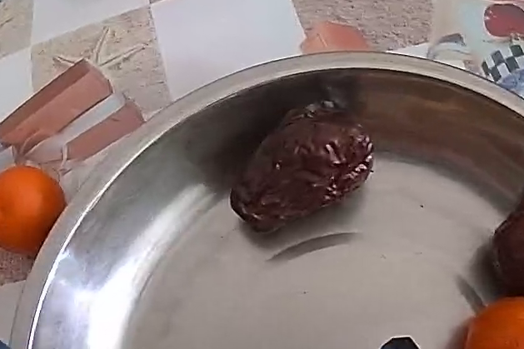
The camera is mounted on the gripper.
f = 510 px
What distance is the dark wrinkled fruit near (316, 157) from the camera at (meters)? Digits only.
0.171

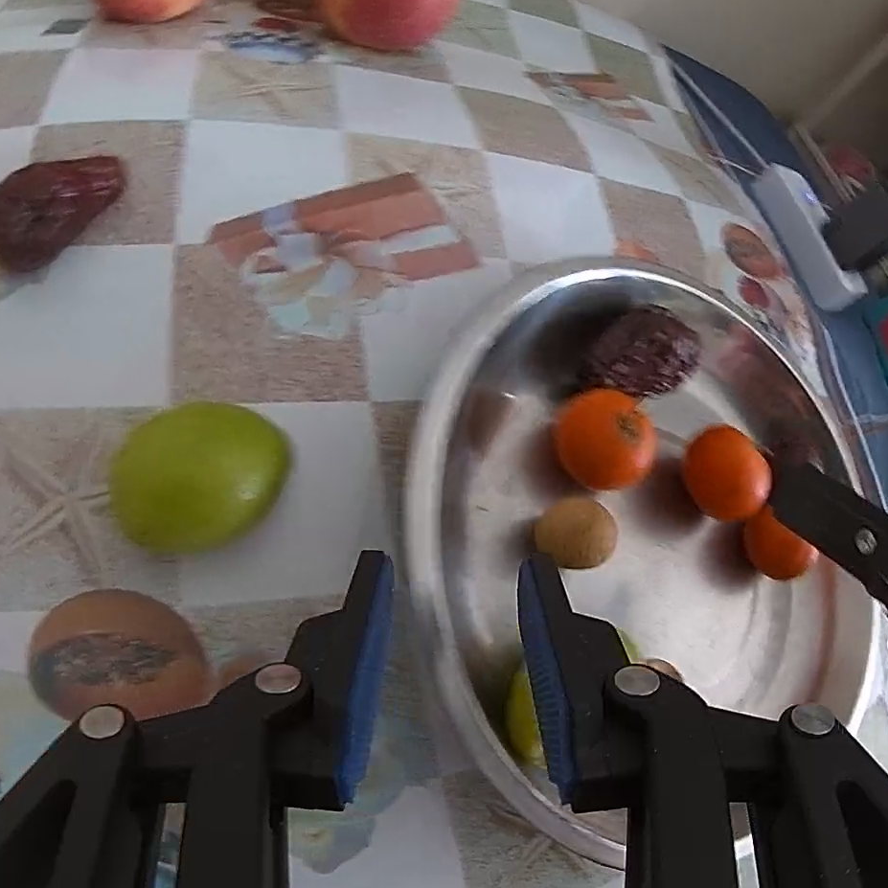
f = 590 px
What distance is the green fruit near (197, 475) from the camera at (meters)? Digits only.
0.135

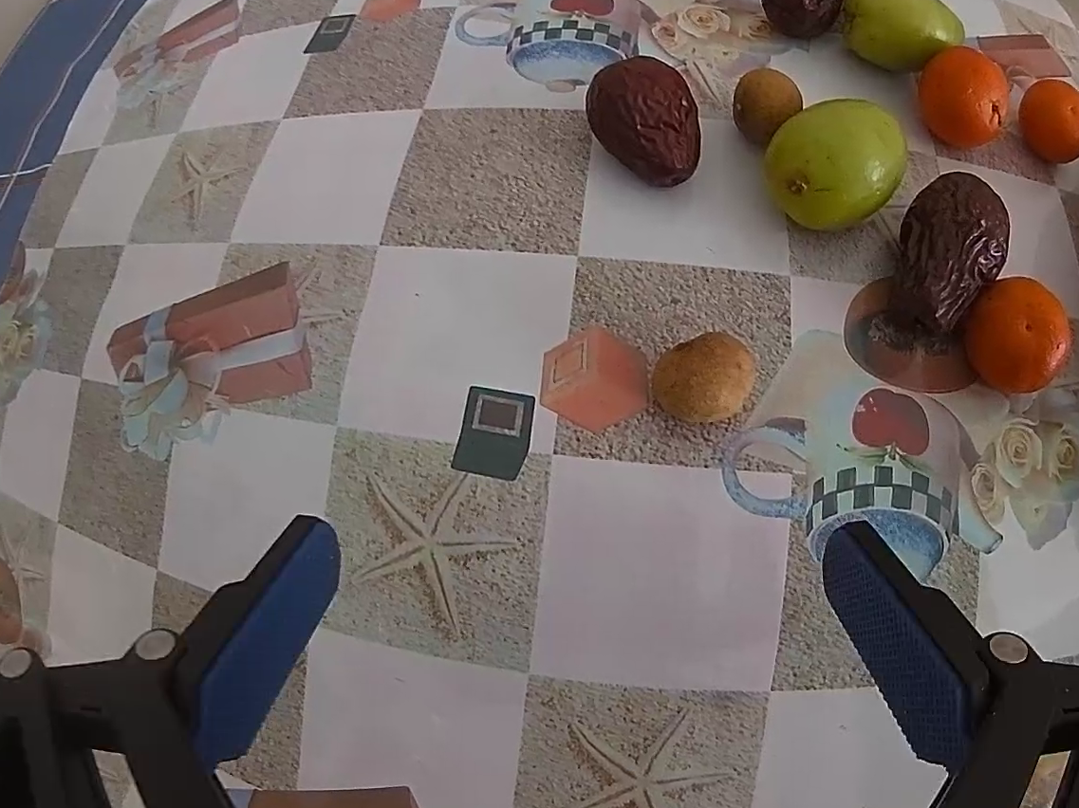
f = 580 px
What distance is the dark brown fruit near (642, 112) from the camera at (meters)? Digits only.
0.166

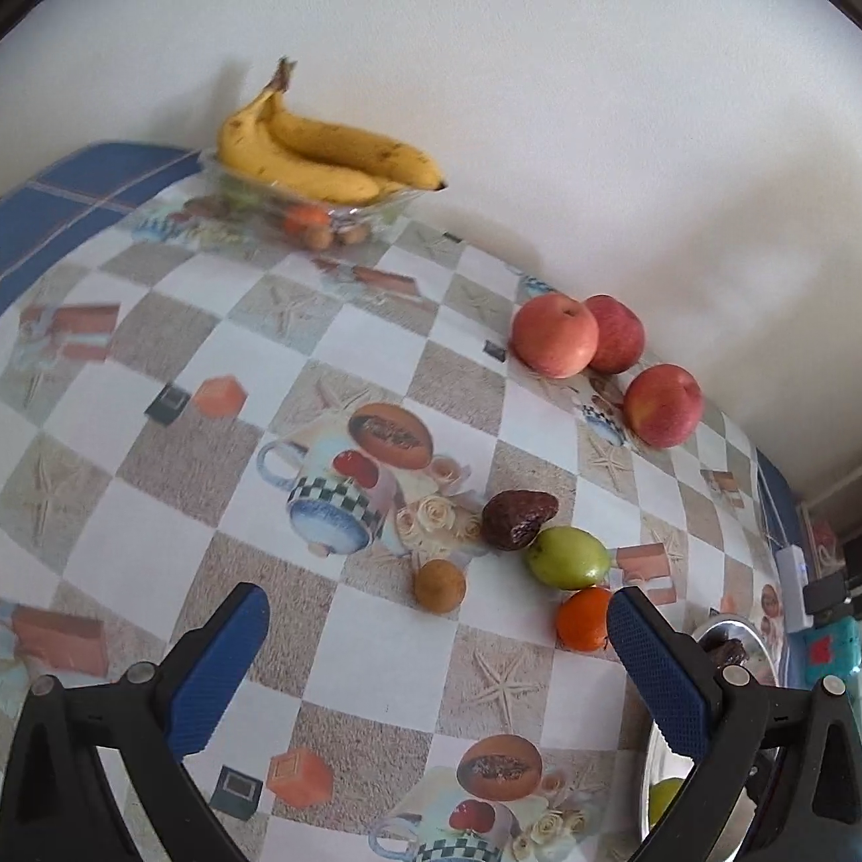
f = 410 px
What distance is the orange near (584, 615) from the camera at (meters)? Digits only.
0.205

